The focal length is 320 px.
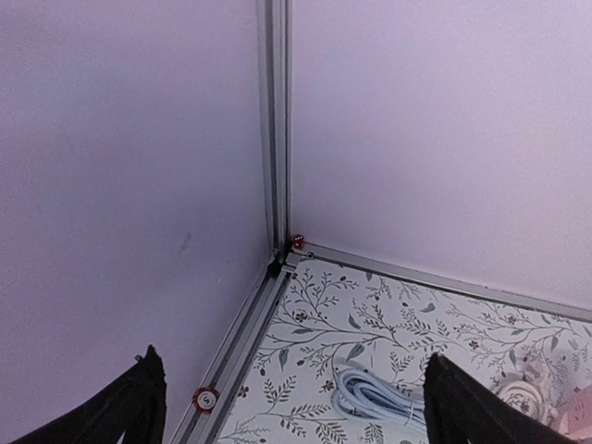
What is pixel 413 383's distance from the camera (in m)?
0.352

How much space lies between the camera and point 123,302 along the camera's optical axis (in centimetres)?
21.7

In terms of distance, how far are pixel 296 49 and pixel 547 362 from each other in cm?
57.4

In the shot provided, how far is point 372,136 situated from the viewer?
37.6 cm

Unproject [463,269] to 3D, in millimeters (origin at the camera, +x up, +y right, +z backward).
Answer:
(-85, 278, -460)

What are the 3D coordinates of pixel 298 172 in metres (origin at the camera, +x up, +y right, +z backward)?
(0.066, 0.007, -0.455)

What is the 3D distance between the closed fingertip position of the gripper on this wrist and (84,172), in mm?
159

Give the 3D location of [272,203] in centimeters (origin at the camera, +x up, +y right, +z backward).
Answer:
(2.2, -3.2, -47.9)

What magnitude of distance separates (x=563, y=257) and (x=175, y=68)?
1.861 ft

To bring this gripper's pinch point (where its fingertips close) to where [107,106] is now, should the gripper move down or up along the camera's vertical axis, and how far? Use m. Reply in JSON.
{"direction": "up", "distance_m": 0.119}

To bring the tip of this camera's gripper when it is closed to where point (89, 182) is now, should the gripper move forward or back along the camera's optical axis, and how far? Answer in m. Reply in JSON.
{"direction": "forward", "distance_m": 0.069}

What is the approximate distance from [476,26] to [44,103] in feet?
1.197

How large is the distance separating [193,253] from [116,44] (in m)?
0.214

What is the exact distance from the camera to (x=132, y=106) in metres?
0.180

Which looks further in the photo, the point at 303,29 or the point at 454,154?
the point at 454,154

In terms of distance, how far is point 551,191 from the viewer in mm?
320

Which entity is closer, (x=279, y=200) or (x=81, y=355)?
(x=81, y=355)

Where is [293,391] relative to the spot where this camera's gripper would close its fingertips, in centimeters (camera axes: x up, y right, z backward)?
(-16.3, 0.0, -25.6)

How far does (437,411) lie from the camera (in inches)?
3.15

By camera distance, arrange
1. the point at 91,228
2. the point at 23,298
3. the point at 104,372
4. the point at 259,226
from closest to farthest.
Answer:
the point at 23,298 → the point at 91,228 → the point at 104,372 → the point at 259,226

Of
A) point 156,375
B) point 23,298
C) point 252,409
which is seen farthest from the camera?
point 252,409

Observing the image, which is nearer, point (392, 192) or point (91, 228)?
point (91, 228)

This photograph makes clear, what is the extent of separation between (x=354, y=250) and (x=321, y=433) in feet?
0.972

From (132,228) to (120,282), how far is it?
0.141 feet

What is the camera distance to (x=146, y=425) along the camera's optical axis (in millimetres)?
77

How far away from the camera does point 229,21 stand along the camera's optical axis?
0.250 metres

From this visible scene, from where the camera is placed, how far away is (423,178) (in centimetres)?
38.8
